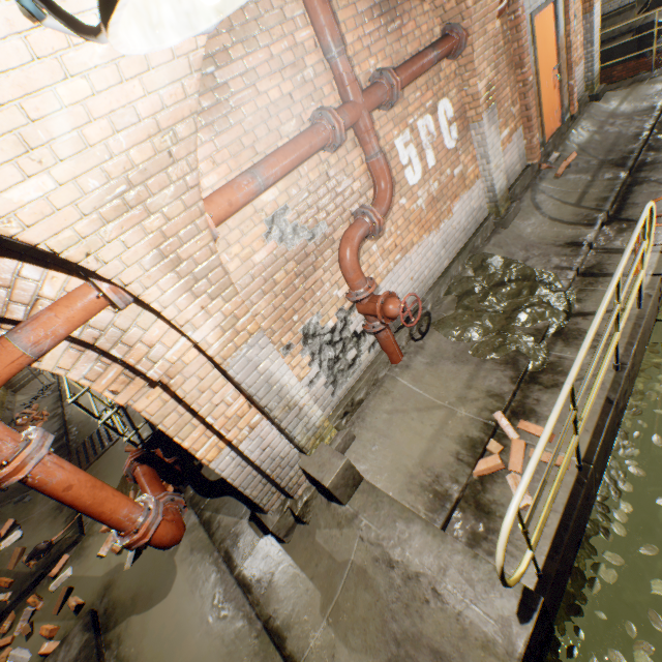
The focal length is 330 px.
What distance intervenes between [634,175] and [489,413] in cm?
554

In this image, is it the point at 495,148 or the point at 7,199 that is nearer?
the point at 7,199

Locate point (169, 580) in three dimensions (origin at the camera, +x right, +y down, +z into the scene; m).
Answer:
(-2.13, 3.29, 4.36)

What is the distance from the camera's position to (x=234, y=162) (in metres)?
2.78

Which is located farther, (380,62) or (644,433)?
(644,433)

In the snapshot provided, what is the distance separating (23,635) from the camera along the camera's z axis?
15.7 feet

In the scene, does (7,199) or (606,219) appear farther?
(606,219)

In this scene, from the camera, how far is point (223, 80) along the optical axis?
2.63 m

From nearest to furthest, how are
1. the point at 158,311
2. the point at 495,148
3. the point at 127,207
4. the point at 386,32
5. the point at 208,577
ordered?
1. the point at 127,207
2. the point at 158,311
3. the point at 386,32
4. the point at 208,577
5. the point at 495,148

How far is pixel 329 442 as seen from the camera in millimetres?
3785

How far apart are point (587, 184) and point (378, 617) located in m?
7.37

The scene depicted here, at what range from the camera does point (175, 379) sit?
2643 mm

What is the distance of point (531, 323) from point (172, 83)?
14.7ft

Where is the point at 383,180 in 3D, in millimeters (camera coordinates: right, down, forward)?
(587, -1693, 3723)

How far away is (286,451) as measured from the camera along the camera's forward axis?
3.49m

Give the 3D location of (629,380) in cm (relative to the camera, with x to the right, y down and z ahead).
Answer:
(335, 55, 372)

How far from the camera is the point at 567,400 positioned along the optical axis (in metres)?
3.53

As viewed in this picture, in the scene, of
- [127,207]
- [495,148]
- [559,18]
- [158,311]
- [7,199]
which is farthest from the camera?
[559,18]

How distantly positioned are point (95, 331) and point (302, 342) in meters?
1.84

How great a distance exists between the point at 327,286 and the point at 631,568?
7.00m

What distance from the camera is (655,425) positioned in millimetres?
6195

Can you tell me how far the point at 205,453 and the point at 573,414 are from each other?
10.2 ft

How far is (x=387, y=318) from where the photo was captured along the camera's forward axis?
3730mm
